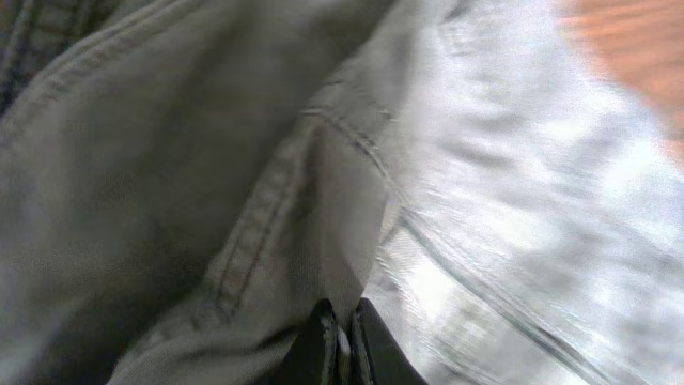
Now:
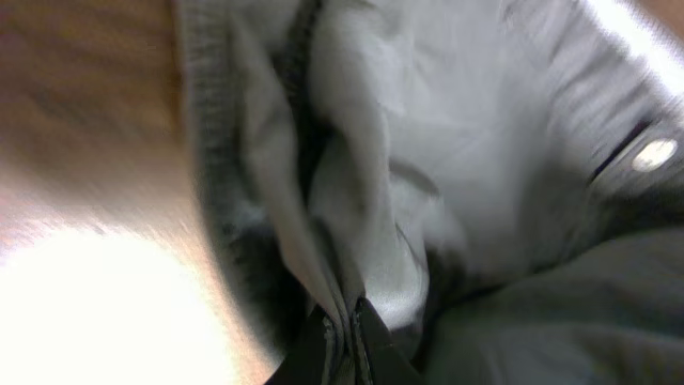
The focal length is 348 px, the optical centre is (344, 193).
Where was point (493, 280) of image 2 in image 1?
out of view
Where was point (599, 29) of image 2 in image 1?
out of view
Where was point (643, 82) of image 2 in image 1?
out of view
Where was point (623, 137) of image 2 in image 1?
out of view
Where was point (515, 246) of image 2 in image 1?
out of view
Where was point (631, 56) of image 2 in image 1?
out of view
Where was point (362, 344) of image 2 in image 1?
on the gripper
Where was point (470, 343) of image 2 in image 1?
out of view
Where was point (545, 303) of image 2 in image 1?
out of view
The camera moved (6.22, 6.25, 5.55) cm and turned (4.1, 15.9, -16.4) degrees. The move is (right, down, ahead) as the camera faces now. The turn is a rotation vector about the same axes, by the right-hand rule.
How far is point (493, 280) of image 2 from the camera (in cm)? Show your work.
Match in image 1: out of view, so can't triangulate
Depth ≈ 21.5 cm
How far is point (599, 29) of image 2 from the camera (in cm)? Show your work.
Match in image 1: out of view, so can't triangulate
Depth ≈ 20.0 cm
